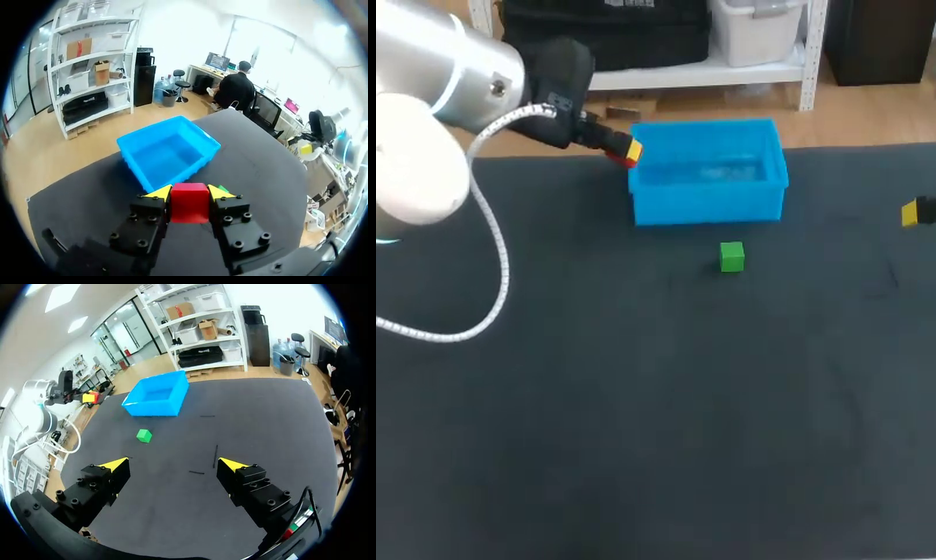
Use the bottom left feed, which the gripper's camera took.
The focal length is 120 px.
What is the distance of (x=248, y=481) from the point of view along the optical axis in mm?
63

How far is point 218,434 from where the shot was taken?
294mm

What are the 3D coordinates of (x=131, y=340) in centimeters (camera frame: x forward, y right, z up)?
(337.7, -159.7, 268.5)

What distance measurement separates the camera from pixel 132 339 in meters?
3.264

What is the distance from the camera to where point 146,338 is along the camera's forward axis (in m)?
3.256

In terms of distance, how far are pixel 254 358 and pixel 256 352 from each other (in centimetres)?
11.4

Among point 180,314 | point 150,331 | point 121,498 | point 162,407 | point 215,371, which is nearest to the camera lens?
point 121,498

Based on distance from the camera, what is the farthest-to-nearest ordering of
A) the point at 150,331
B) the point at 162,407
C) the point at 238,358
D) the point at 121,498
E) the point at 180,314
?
1. the point at 150,331
2. the point at 238,358
3. the point at 180,314
4. the point at 162,407
5. the point at 121,498

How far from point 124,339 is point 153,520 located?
4715mm

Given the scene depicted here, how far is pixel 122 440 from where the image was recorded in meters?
0.417

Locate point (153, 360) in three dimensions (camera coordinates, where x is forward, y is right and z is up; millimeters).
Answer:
(3307, -709, 1733)

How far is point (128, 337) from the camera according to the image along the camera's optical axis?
10.740ft

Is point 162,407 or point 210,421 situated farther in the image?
point 162,407

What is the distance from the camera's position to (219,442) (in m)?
0.279

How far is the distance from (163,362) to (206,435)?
296.8 cm

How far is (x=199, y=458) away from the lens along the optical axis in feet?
0.896

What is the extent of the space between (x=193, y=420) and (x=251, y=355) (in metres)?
1.837

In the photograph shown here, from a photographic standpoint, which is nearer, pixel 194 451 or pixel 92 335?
pixel 194 451

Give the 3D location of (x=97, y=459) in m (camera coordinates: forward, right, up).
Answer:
(0.399, -0.323, -0.167)

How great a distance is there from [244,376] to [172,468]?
169.7 cm

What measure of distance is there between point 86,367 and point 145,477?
510.9 centimetres

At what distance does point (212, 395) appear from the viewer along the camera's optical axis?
39.3 centimetres

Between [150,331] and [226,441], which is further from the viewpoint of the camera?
[150,331]
